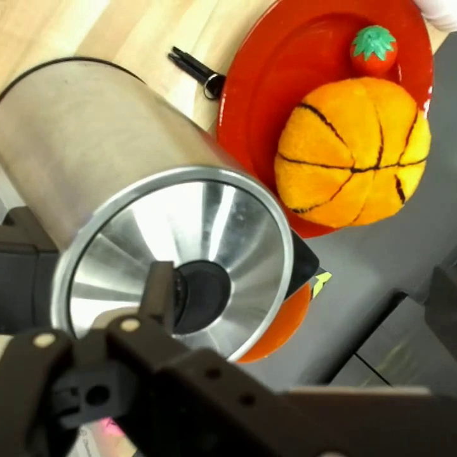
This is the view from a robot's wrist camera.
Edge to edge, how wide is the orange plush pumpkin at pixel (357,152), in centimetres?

13.4

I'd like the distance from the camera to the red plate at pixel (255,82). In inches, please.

16.5

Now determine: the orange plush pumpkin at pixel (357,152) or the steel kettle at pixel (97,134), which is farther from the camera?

orange plush pumpkin

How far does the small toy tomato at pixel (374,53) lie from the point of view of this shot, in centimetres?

43.5

